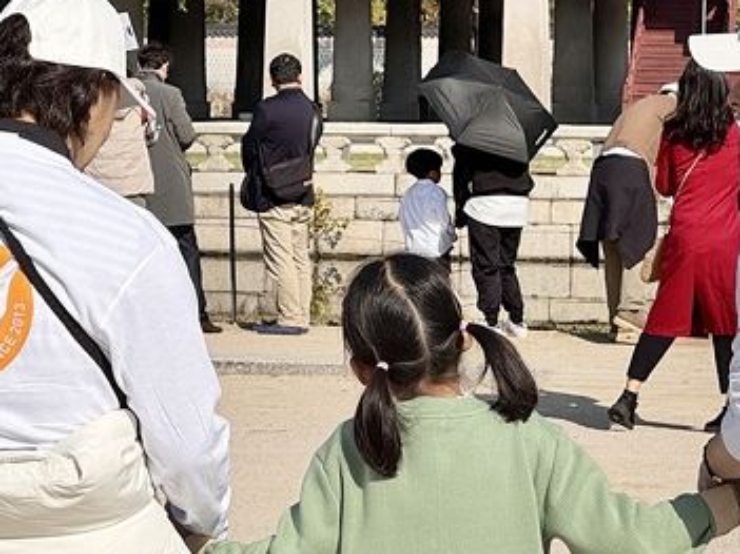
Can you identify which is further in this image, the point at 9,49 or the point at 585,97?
the point at 585,97

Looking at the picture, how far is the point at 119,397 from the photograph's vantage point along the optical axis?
12.7ft

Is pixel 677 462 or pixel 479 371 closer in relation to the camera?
pixel 479 371

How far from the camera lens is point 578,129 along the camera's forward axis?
69.0ft

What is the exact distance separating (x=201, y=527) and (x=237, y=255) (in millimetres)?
15341

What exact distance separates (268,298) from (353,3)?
28520mm

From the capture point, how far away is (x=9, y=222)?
151 inches

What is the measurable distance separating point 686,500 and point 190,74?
4911cm

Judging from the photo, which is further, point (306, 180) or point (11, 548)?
point (306, 180)

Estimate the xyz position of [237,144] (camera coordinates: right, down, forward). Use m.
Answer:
(-0.99, -0.99, 20.37)

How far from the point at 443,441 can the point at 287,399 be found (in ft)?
32.5

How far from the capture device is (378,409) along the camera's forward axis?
4.06 meters

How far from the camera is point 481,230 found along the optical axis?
1679 cm

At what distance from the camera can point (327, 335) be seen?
709 inches

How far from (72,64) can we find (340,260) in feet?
52.5

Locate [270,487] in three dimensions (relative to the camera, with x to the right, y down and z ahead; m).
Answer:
(-0.40, 0.84, 10.83)

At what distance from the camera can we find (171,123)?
54.5 ft

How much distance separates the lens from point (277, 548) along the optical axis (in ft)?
13.6

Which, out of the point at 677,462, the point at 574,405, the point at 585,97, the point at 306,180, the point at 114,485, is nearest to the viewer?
the point at 114,485

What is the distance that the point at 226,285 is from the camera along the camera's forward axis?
63.3 feet

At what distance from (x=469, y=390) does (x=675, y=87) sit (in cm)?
965

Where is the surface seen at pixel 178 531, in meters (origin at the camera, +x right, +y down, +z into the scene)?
(-0.29, 0.38, 4.05)

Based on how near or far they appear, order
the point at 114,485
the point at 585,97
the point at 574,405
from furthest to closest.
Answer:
the point at 585,97, the point at 574,405, the point at 114,485
